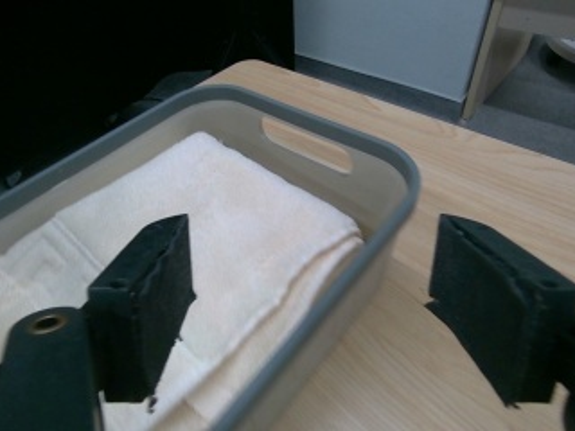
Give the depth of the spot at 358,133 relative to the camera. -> ~24.1 centimetres
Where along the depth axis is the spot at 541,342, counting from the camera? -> ~6.7 centimetres
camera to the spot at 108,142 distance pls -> ~25.8 centimetres
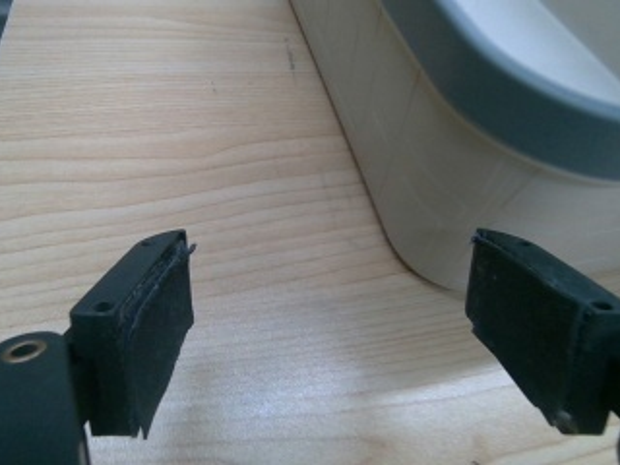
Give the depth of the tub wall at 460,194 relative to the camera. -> ~10.8 centimetres
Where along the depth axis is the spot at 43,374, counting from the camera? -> ~5.6 centimetres
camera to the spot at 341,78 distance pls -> ~18.5 centimetres
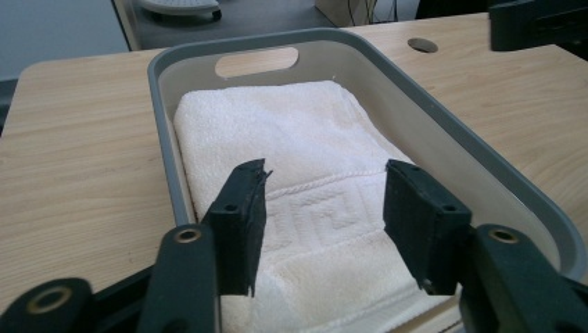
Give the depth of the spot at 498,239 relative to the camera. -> ~6.4 centimetres
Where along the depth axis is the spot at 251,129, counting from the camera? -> ~22.1 centimetres
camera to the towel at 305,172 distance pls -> ~20.1 centimetres
